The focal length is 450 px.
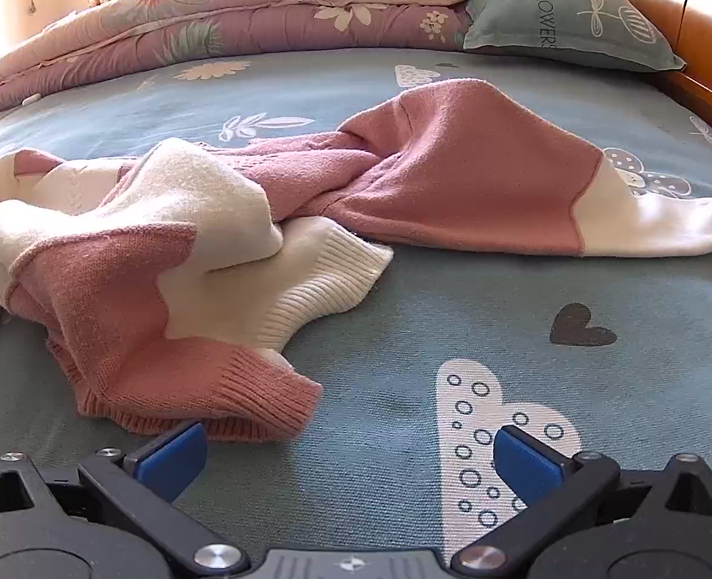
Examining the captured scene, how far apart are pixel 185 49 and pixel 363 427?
0.98 metres

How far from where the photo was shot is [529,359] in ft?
0.75

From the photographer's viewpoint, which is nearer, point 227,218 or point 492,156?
point 227,218

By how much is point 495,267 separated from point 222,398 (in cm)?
19.0

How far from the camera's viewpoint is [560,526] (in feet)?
0.20

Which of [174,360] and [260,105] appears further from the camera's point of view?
[260,105]

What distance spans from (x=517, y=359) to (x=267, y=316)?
0.449ft

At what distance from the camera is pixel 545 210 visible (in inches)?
12.34

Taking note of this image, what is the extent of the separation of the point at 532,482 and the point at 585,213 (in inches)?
10.74

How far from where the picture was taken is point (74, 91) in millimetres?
864

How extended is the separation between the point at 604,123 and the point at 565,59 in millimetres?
309

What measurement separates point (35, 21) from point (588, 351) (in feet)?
9.92

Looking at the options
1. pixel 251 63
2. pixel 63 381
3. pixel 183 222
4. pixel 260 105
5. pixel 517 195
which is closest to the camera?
pixel 183 222

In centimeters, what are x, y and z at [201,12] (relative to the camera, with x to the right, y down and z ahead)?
(-34.4, -63.2, 83.3)

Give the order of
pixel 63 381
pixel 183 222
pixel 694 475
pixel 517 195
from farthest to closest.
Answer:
pixel 517 195 > pixel 63 381 > pixel 183 222 > pixel 694 475

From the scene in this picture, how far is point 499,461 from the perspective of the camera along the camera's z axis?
125 mm

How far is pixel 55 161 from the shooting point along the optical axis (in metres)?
0.40

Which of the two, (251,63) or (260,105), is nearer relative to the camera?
(260,105)

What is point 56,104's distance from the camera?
0.79m

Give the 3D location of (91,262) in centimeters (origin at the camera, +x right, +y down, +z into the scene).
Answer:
(-10.7, -1.3, 16.0)

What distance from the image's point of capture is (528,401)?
0.21 meters

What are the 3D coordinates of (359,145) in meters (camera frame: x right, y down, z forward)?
(0.003, -0.132, 0.398)

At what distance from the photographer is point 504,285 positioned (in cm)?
27.0
